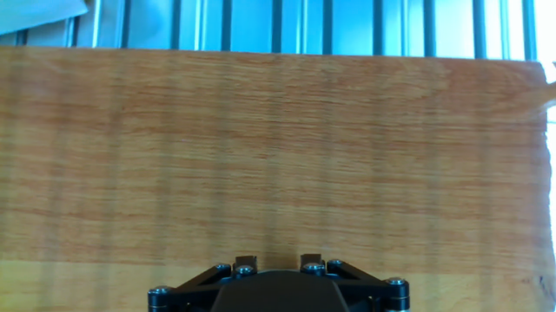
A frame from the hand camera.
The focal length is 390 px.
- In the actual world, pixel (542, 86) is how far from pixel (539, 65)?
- The distance from pixel (542, 86) to pixel (539, 65) is 0.7 inches.
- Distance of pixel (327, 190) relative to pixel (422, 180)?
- A string stretched from pixel (422, 180) to pixel (327, 190) would measure 2.8 inches.
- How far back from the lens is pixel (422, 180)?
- From the lens, pixel (422, 180) is about 11.7 inches away.
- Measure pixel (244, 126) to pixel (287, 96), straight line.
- A string stretched from pixel (244, 126) to pixel (287, 96) would measure 1.6 inches.
